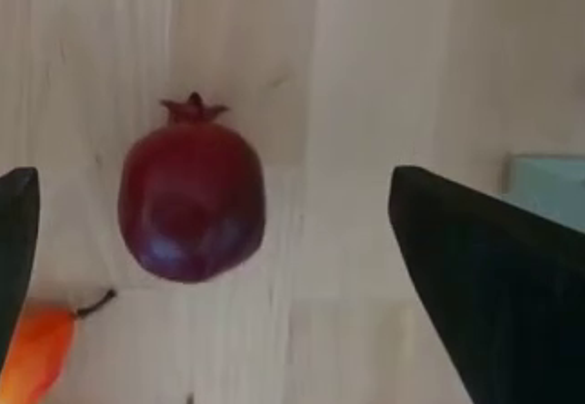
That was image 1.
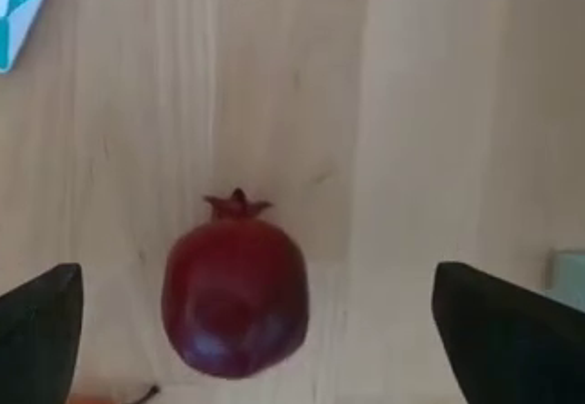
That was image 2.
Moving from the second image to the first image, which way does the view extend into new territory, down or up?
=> down
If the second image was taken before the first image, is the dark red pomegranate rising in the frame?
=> yes
